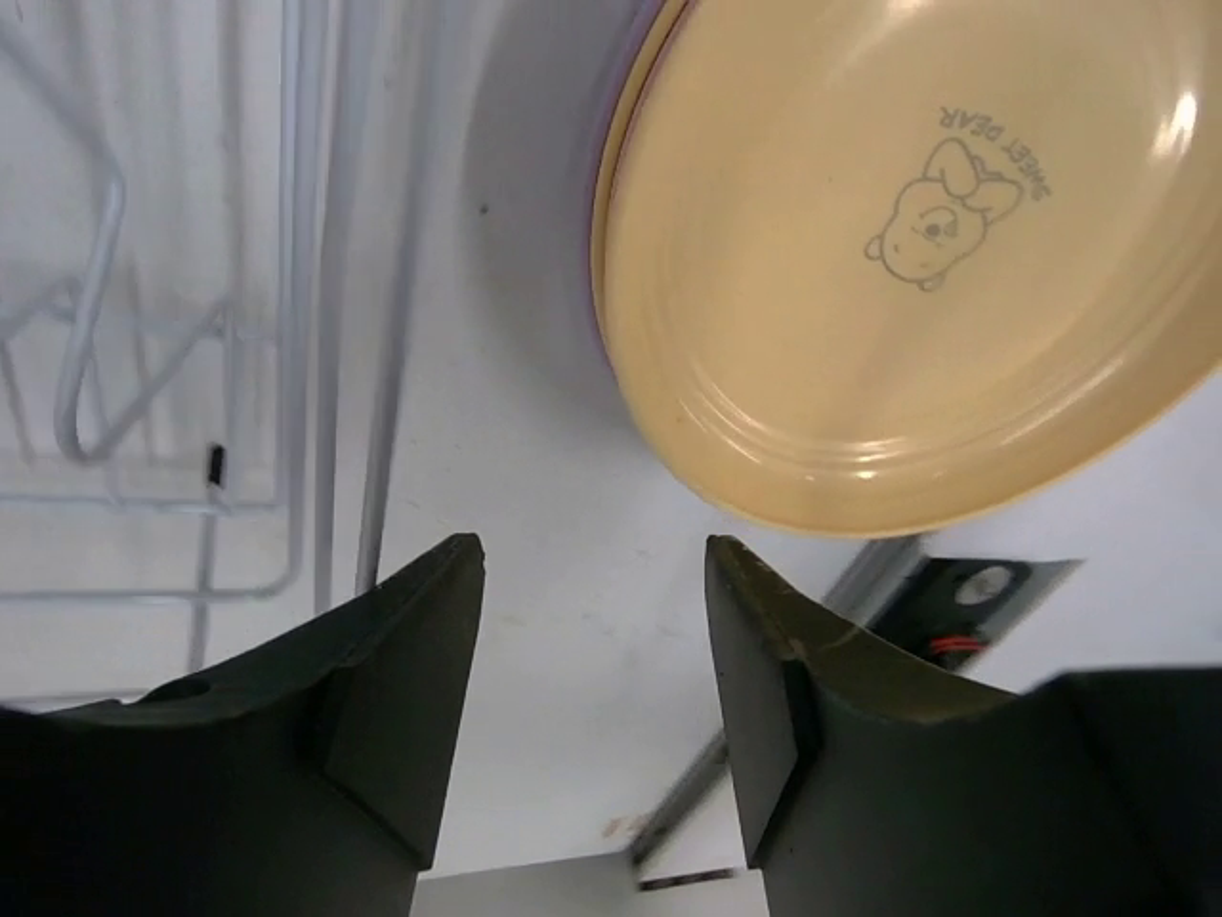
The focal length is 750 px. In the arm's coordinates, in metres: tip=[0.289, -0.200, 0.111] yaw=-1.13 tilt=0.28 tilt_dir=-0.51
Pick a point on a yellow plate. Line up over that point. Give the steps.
Yellow plate: at (905, 268)
Where the gripper would land: (520, 314)
Gap right in the picture: about 0.117 m
Gap up in the picture: about 0.006 m
Picture right, in the arm's axes = (cos(yaw), sin(yaw)) = (cos(-1.13), sin(-1.13)) = (0.427, -0.904)
Picture up, in the arm's axes = (-sin(yaw), cos(yaw)) = (0.904, 0.427)
Move = gap right * picture right + gap up * picture up = 0.117 * (0.427, -0.904) + 0.006 * (0.904, 0.427) = (0.055, -0.103) m
Target = tip + move = (0.289, -0.200) + (0.055, -0.103) = (0.344, -0.303) m
Distance to move = sqrt(0.055^2 + (-0.103)^2) = 0.117 m
Lined up already (within 0.02 m)? 0.117 >= 0.02, so no
